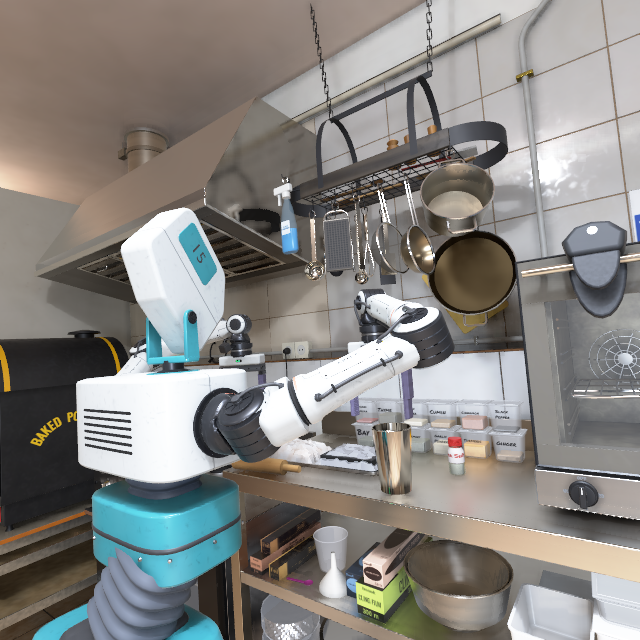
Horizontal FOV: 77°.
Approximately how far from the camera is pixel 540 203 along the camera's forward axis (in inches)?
55.22

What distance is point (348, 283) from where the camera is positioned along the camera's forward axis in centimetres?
189.6

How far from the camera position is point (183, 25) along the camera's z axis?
1.722 metres

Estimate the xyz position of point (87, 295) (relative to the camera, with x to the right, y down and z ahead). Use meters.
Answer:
(-1.647, -0.174, 2.822)

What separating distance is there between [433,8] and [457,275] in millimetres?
1181

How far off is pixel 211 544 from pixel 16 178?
3.450 meters

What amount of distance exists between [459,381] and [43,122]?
269.1 cm

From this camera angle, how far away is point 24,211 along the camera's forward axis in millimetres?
2561

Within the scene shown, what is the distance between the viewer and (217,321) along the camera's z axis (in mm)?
904

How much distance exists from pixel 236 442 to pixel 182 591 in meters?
0.297

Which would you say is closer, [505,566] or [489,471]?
[505,566]

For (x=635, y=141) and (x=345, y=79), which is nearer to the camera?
(x=635, y=141)

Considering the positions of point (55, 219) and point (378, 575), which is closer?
point (378, 575)

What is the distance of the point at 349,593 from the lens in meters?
1.173

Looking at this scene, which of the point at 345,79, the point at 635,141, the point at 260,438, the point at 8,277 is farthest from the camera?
the point at 8,277

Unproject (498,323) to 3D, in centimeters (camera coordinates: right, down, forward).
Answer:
(67.2, 1.3, 150.1)

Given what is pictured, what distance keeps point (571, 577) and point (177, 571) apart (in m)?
1.173

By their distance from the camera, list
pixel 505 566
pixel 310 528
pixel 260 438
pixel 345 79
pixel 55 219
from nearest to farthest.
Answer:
pixel 260 438 → pixel 505 566 → pixel 310 528 → pixel 345 79 → pixel 55 219

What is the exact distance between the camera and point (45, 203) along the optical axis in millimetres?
2664

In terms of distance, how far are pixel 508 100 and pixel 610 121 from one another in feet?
1.153

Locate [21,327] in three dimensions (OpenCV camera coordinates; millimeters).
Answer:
(-1864, 47, 2488)

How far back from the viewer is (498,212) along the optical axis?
150.5 centimetres

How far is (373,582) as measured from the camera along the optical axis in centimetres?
108.3
